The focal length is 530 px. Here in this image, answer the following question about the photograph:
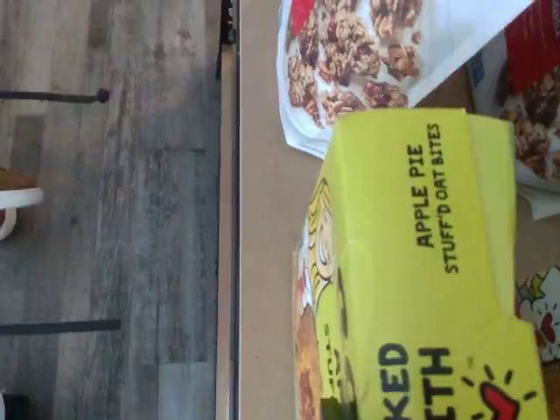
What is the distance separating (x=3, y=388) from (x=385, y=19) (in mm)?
930

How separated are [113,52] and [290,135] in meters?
0.97

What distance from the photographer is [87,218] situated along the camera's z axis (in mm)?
1011

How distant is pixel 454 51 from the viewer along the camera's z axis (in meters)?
0.19

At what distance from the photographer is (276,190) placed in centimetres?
30.1

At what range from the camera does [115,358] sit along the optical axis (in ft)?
3.07

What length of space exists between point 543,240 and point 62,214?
902 mm

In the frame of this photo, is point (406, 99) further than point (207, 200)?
No

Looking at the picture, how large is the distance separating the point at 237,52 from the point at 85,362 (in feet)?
2.48

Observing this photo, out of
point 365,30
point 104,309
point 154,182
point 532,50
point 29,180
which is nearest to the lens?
point 365,30

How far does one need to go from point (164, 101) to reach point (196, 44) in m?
0.16

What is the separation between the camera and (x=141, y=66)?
1.14 meters

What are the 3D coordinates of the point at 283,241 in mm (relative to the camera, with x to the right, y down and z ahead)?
(-2, 12, 292)

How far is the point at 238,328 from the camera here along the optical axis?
282mm

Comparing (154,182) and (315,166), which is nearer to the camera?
(315,166)

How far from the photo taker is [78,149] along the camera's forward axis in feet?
3.46

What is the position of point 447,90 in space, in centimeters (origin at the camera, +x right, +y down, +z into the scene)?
(10.6, -8.6, 35.2)

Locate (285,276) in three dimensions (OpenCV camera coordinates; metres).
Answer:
(-0.001, 0.031, 0.284)

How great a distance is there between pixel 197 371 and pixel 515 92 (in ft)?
2.60

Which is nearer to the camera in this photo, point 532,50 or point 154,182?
point 532,50

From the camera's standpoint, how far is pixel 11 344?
3.013 feet

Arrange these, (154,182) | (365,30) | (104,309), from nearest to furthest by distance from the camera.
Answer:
(365,30) < (104,309) < (154,182)

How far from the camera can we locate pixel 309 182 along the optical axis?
306 mm
